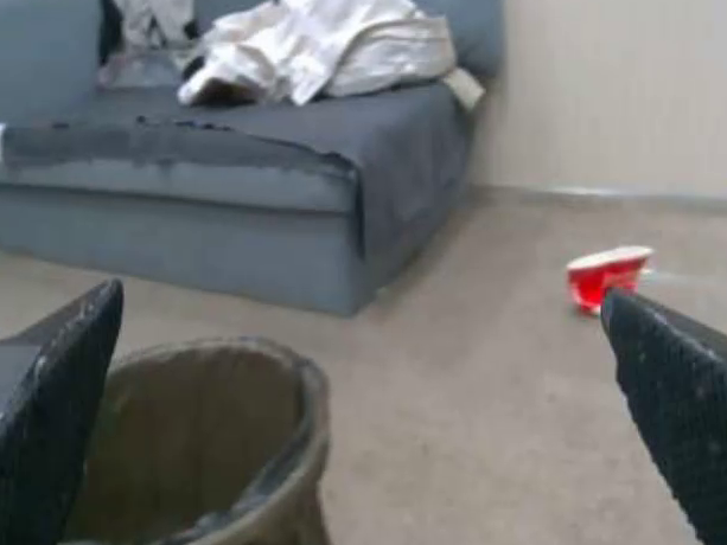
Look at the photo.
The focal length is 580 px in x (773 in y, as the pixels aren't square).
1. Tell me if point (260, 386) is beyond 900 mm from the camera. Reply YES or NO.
NO
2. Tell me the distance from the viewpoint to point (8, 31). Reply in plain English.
Roughly 1638 mm.
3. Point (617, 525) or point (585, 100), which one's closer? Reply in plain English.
That's point (617, 525).
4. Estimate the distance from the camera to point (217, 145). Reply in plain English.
Estimated at 1175 mm.
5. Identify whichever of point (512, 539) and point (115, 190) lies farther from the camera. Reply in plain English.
It's point (115, 190).
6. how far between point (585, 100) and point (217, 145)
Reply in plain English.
Best guess: 983 mm.
